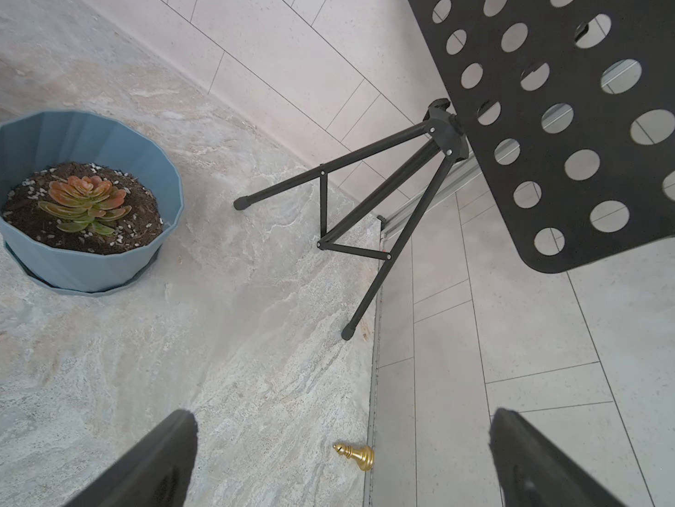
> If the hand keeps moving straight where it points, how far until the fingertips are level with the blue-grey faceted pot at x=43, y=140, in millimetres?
227mm
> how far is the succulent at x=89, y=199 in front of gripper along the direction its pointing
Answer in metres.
0.214m
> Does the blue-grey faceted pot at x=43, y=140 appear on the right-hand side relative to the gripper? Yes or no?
No
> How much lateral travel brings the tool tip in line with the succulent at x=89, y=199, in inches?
Left by 9.4in
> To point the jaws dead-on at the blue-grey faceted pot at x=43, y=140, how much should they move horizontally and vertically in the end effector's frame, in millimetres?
Left by 273mm, up by 45mm
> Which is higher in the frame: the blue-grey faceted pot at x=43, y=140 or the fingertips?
The blue-grey faceted pot at x=43, y=140
